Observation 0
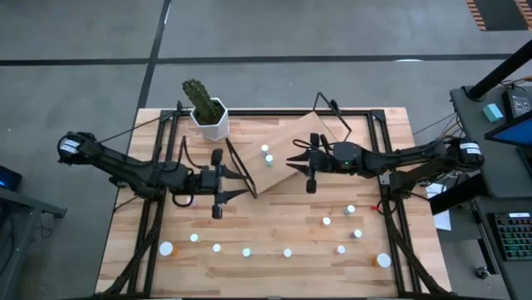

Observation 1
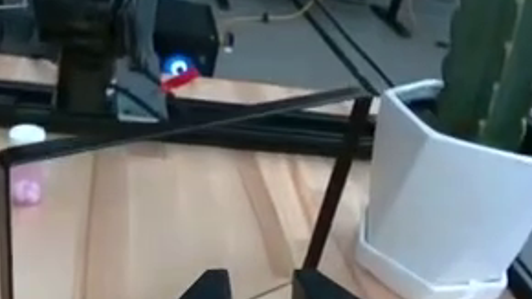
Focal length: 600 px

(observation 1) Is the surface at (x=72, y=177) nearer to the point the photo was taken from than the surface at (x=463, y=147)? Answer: no
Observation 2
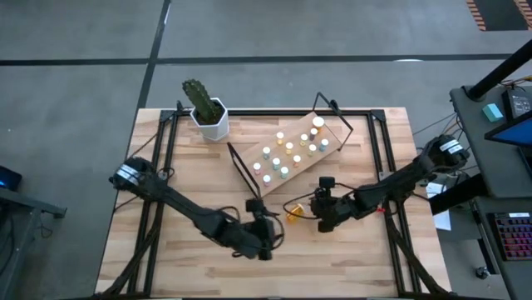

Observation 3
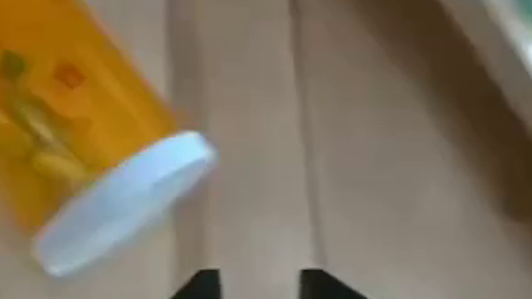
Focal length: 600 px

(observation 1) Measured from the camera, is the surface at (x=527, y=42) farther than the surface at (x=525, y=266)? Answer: no
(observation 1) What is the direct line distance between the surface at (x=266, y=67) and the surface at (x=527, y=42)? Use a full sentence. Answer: The distance from the surface at (x=266, y=67) to the surface at (x=527, y=42) is 113.8 inches.
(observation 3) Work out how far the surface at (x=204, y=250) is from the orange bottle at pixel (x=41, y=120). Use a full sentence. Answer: The 3D distance between the surface at (x=204, y=250) and the orange bottle at pixel (x=41, y=120) comes to 2.5 inches.
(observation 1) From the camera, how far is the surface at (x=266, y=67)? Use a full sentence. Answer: The depth of the surface at (x=266, y=67) is 128.6 inches.
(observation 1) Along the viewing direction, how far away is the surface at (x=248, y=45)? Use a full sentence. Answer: The surface at (x=248, y=45) has a depth from the camera of 138.5 inches.
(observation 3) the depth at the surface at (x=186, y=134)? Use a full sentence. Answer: The depth at the surface at (x=186, y=134) is 4.9 inches.
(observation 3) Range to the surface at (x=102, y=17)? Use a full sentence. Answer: The distance between the camera and the surface at (x=102, y=17) comes out to 6.9 inches.
